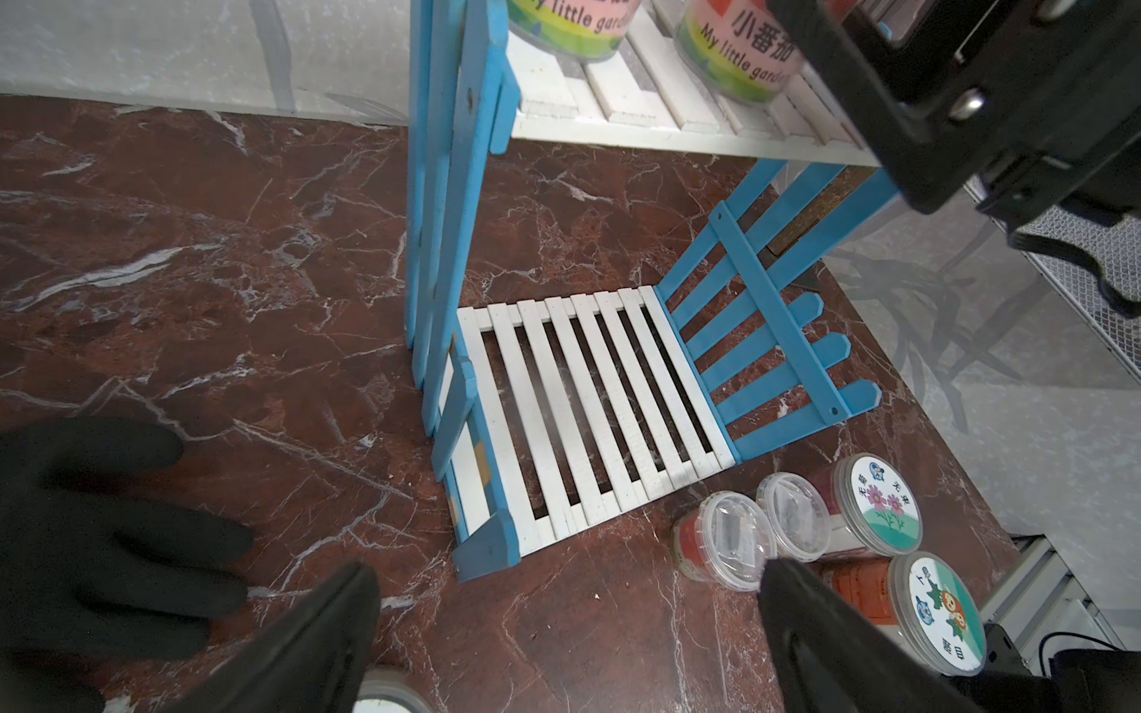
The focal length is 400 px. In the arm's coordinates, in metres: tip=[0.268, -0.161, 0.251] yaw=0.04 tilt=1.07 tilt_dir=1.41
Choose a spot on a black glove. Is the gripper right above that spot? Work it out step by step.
Black glove: at (113, 585)
Where the gripper would land: (451, 608)
Gap right in the image ≈ -0.186 m
Gap up in the image ≈ 0.008 m
Image right, in the arm's axes = (cos(yaw), sin(yaw)) = (cos(0.04), sin(0.04)) = (0.999, 0.040)
Image up, in the arm's axes = (-sin(yaw), cos(yaw)) = (-0.040, 0.999)
Move = gap right · image right + gap up · image up = -0.186 · (0.999, 0.040) + 0.008 · (-0.040, 0.999) = (-0.186, 0.001) m
New position = tip + move = (0.268, -0.161) + (-0.186, 0.001) = (0.082, -0.160) m
Distance to move = √((-0.186)² + 0.001²) = 0.186 m
Lined up (within 0.02 m)? 0.186 ≥ 0.02, so no
